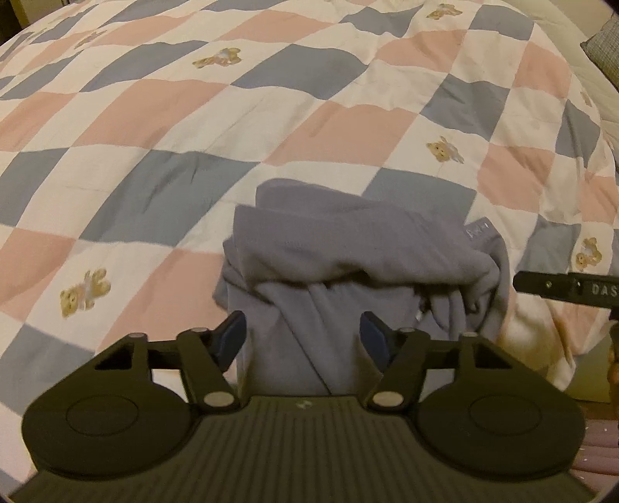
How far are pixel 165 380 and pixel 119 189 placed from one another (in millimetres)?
215

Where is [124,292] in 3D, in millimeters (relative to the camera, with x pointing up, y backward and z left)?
(-44, -243, 178)

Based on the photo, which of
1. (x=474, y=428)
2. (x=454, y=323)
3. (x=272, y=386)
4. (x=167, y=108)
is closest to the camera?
(x=474, y=428)

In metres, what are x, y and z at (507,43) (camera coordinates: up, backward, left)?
(0.379, -0.333, -0.374)

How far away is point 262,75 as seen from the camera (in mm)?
351

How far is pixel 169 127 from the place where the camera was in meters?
0.31

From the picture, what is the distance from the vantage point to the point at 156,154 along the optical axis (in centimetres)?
29.6

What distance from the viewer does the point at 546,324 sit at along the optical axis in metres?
0.29

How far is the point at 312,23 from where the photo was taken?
0.41m

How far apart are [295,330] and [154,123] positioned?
30.0 cm

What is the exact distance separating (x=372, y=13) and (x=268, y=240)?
1.891ft

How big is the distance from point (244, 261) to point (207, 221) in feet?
0.33

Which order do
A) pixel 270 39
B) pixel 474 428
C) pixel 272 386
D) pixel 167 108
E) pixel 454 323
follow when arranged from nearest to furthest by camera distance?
pixel 474 428 < pixel 272 386 < pixel 454 323 < pixel 167 108 < pixel 270 39

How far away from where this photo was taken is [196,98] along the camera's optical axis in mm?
325

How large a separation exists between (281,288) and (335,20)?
51.0 centimetres

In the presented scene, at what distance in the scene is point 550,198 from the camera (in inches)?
13.49

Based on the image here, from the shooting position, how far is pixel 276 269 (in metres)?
0.20

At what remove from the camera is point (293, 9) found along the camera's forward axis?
418mm

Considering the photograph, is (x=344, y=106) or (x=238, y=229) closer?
(x=238, y=229)

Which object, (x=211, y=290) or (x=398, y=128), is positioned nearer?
(x=211, y=290)

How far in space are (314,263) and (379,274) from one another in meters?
0.05

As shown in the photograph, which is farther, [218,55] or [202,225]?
[218,55]

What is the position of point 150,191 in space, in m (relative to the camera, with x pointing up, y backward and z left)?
(0.062, -0.285, 0.172)
